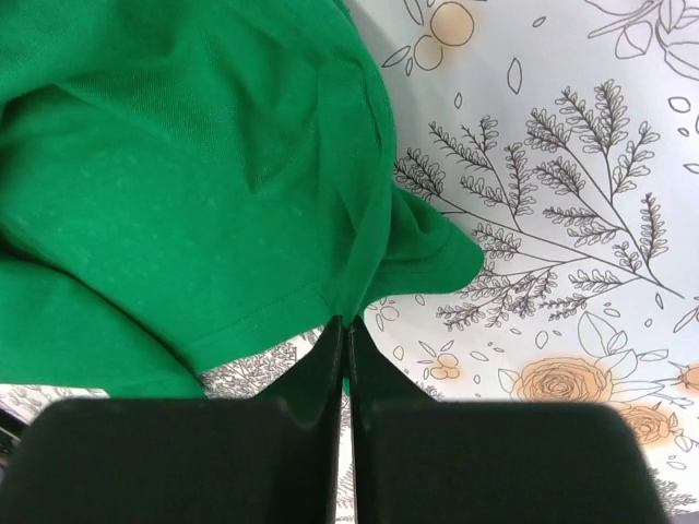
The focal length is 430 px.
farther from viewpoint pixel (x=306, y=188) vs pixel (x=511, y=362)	pixel (x=511, y=362)
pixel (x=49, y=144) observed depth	175mm
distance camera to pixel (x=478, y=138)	141mm
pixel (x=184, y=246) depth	194mm
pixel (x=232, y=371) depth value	239mm
